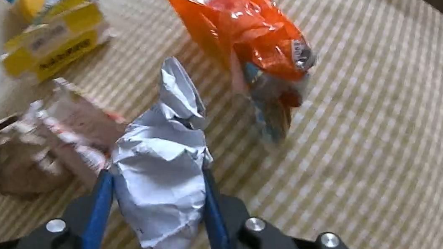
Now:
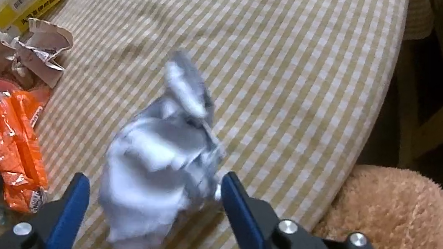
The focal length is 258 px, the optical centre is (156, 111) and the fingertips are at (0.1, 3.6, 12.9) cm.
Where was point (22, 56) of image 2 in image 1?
[57, 152]
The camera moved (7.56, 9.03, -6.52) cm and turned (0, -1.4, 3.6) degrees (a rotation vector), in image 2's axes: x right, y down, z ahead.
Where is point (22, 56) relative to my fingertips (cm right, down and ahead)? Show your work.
Match in image 1: (57, 152)
Lens distortion: too large to triangulate
Depth ≈ 24.9 cm
Right of the camera ≈ -14.5 cm
Down from the camera ≈ -5.9 cm
From the fingertips = (right, down, depth) - fingertips = (-14.5, -5.9, 24.9) - (0.1, 3.6, 12.9) = (-14.6, -9.5, 12.0) cm
Between the fingers? no
